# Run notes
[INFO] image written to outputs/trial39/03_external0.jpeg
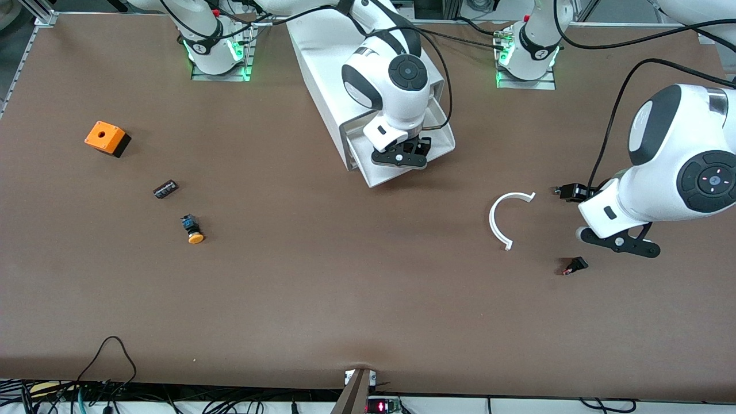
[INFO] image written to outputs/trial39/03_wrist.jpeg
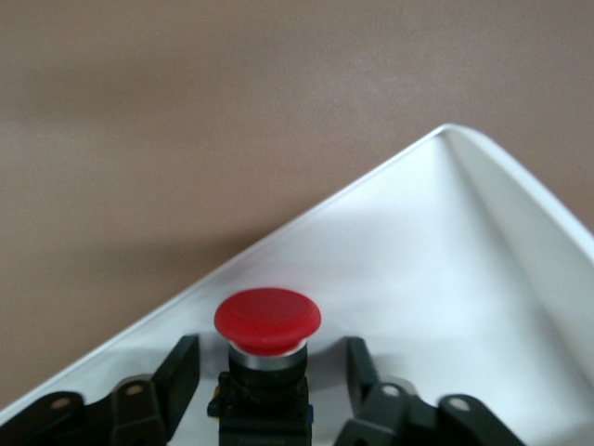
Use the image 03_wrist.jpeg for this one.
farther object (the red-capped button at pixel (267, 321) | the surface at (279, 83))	the surface at (279, 83)
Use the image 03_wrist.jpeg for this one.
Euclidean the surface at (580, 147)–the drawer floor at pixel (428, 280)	0.205m
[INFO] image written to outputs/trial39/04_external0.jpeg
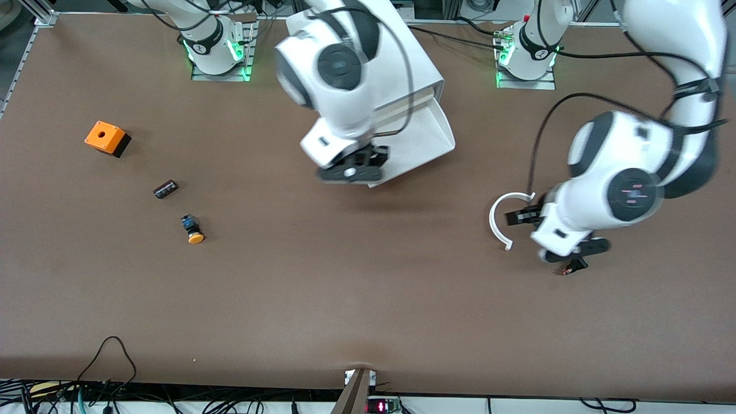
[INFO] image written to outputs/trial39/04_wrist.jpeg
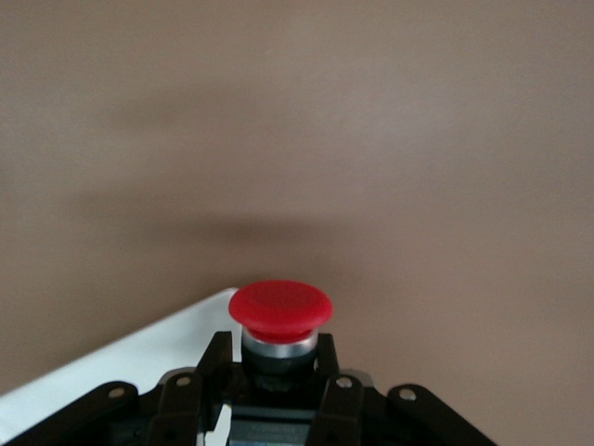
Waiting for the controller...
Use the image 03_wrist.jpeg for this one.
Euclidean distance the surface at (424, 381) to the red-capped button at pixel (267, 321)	0.102m
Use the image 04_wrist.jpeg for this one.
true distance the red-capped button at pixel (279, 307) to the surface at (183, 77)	0.348m
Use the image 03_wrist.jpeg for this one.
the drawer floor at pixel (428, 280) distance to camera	0.183m
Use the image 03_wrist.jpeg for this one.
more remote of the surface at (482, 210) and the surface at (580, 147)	the surface at (580, 147)
